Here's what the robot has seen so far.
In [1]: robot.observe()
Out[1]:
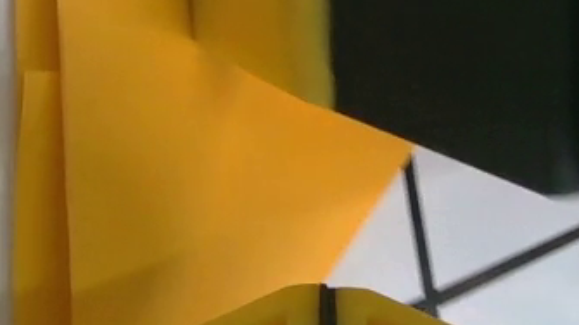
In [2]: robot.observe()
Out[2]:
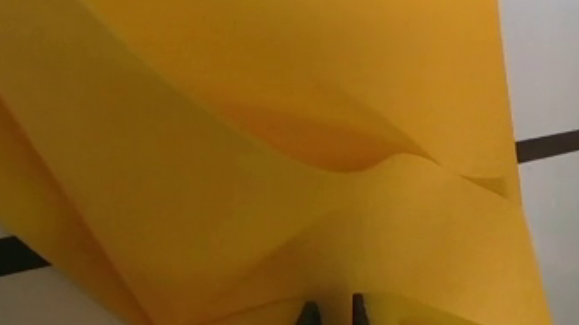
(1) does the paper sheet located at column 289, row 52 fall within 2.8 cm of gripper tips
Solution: no
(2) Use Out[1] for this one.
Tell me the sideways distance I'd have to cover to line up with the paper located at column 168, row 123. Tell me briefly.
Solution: 2.8 cm to the left or so.
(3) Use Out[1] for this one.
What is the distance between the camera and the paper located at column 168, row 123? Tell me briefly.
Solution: The paper located at column 168, row 123 sits about 11.9 cm away.
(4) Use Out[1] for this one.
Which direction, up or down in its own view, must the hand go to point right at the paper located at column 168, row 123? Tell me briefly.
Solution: Up, in the camera frame.
